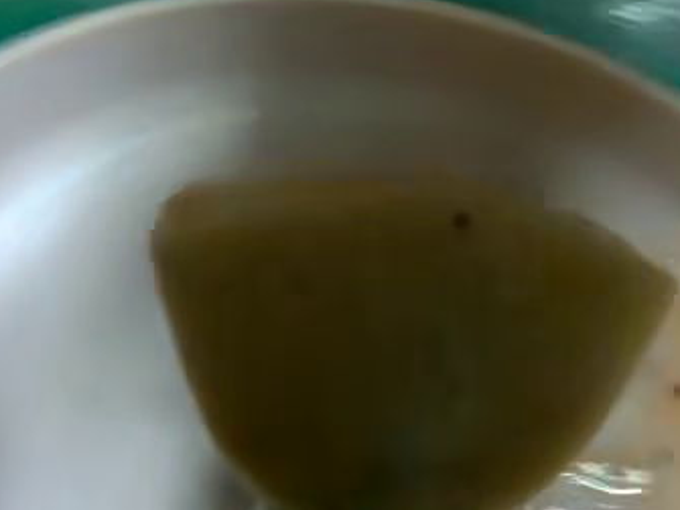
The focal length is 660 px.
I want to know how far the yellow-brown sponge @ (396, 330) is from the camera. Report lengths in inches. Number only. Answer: 3.5
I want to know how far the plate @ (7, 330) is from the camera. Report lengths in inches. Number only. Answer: 4.5
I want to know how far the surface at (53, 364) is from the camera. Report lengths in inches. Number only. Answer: 4.5
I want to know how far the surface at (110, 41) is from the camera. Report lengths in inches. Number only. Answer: 3.9
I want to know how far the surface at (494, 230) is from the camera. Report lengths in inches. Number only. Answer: 3.6
